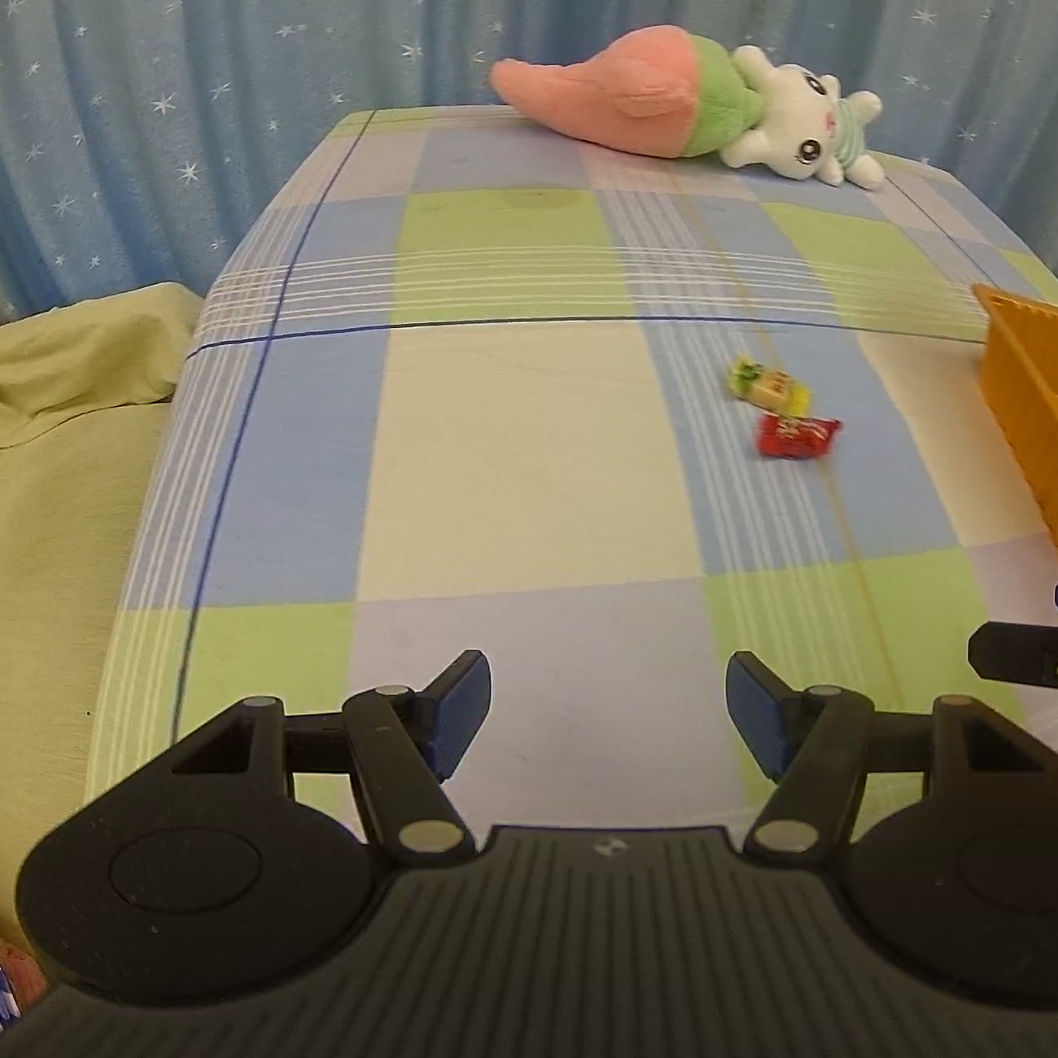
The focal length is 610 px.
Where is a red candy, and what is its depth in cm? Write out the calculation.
Location: (789, 439)
Edges: (756, 434), (832, 440)
Span in the image = sqrt((832 - 756)^2 + (440 - 434)^2) = 76 px
Actual span: about 3.9 cm
Depth = focal length * actual span / span in the image = 610 * 3.9 / 76 = 31.3 cm
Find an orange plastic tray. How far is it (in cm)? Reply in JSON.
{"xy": [1052, 365], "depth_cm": 36.1}
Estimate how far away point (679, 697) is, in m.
0.226
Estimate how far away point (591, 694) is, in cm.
22.3
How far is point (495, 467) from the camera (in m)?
0.279
